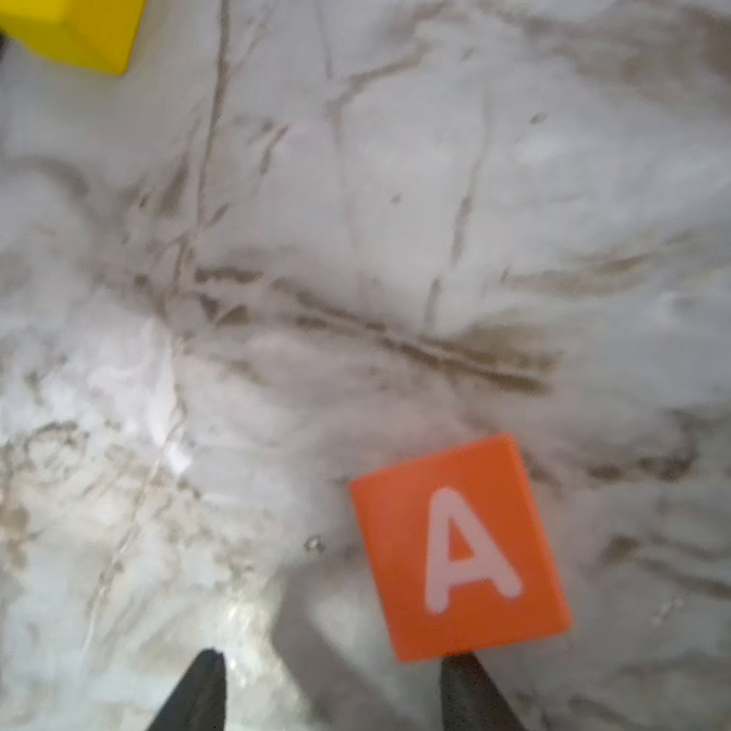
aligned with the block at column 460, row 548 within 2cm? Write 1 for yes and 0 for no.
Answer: 0
